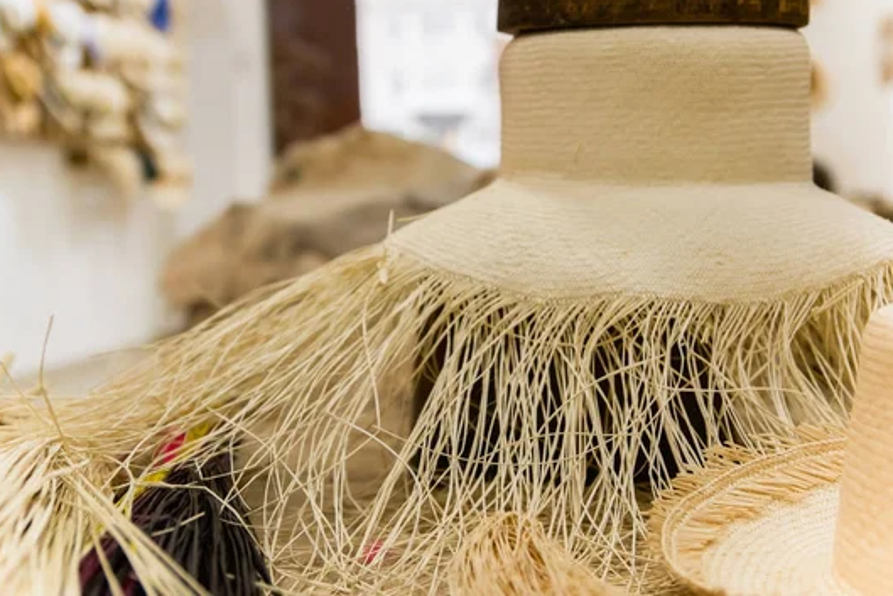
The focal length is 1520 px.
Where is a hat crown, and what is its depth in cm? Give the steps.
Location: (657, 105)
Edges: (502, 105), (809, 105)
Apparent size = 809 - 502 = 307 px
Physical size ~ 17.9 cm
Distance from the camera = focal length * physical size / apparent size = 1520 * 17.9 / 307 = 88.6 cm
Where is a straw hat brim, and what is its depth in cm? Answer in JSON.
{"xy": [654, 240], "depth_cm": 83.4}
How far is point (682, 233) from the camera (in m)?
0.837
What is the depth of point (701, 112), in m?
0.880
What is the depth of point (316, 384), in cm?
84.1
